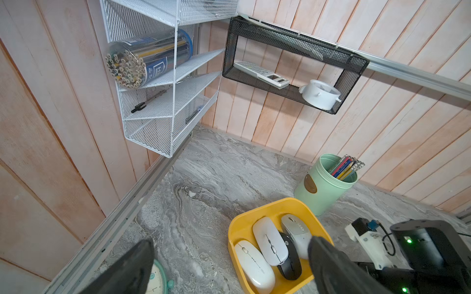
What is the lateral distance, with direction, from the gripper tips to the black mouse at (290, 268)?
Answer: 133mm right.
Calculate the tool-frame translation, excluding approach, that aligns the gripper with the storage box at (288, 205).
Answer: 160mm right; 250mm down.
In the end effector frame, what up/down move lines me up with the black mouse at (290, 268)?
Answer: 302mm down.
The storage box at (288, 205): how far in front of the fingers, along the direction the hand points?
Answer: 283mm.
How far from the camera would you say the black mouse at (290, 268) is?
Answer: 369mm.
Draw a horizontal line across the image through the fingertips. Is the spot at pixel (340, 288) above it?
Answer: No.
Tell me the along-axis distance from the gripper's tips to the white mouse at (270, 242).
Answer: 182mm.
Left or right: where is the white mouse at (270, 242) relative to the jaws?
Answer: Right.
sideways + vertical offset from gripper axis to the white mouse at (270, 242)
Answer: 89mm right; 256mm down.
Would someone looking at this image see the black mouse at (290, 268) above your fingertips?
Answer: No.
